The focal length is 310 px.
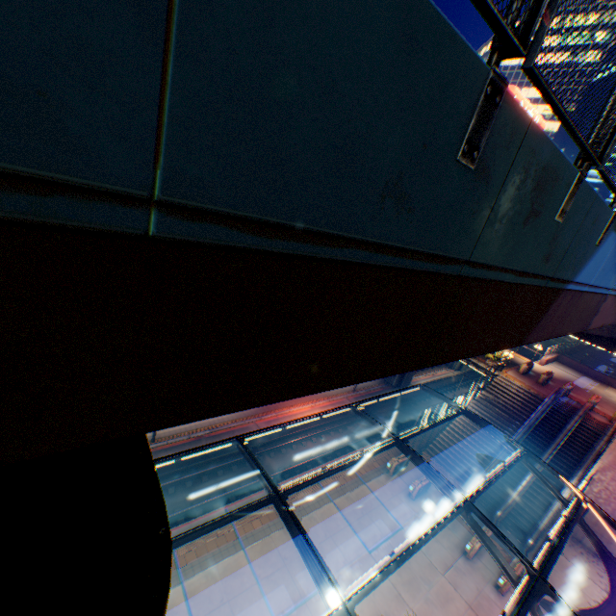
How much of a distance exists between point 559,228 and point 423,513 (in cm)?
2187

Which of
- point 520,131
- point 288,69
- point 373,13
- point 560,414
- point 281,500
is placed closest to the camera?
point 288,69

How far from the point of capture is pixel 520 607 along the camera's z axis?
31.7 feet

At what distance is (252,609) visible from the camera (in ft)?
43.5

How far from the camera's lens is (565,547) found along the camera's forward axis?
2050cm

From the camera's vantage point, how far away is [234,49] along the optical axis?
1196 millimetres

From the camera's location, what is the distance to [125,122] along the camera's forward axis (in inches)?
43.4

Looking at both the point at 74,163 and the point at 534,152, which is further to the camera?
the point at 534,152

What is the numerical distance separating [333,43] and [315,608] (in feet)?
63.4

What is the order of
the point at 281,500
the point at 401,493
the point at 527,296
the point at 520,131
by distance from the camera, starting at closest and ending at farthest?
the point at 520,131
the point at 527,296
the point at 281,500
the point at 401,493

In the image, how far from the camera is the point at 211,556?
14.7 metres

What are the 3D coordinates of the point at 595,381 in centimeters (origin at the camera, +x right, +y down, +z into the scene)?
(3218, 825, 3450)

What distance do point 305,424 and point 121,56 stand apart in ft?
89.8

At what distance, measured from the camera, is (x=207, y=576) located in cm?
1395

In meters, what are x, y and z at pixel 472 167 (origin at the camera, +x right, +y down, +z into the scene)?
(1.26, -1.08, 2.37)

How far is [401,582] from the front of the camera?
51.9ft

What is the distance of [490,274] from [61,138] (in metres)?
3.80

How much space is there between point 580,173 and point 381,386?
32013 mm

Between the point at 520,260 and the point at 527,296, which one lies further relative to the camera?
the point at 527,296

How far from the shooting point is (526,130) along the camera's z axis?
2.61 metres

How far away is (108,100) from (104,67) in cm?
9

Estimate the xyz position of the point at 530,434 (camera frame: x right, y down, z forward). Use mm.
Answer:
(18097, 10280, 25016)

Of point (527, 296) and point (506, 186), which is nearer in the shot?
point (506, 186)
